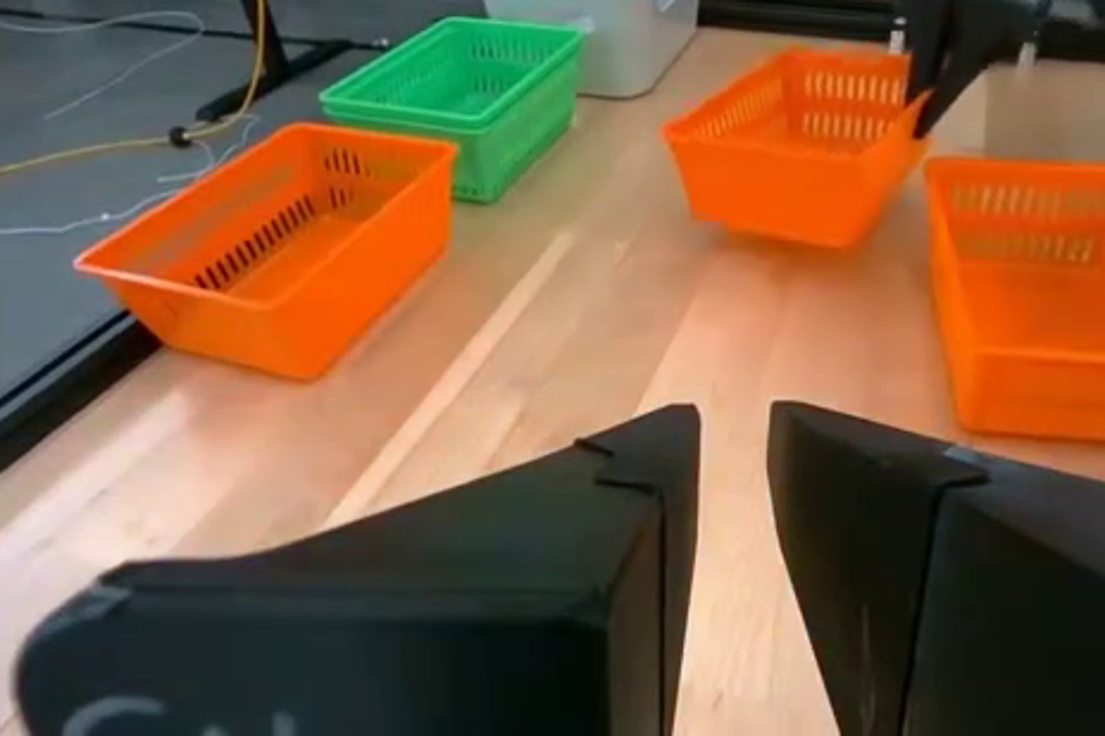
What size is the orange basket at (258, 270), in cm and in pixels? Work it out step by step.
Physical span ≈ 17.1 cm
Opposite edges: (160, 338), (453, 156)
Span in pixels = √((453 - 160)² + (338 - 156)²) = 345 px
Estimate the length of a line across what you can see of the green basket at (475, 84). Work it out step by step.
Physical span ≈ 16.7 cm
Opposite edges: (325, 92), (571, 120)
Span in pixels = √((571 - 325)² + (120 - 92)²) = 248 px
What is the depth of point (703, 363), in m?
0.389
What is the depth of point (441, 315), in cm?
41.3
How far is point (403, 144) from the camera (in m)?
0.439
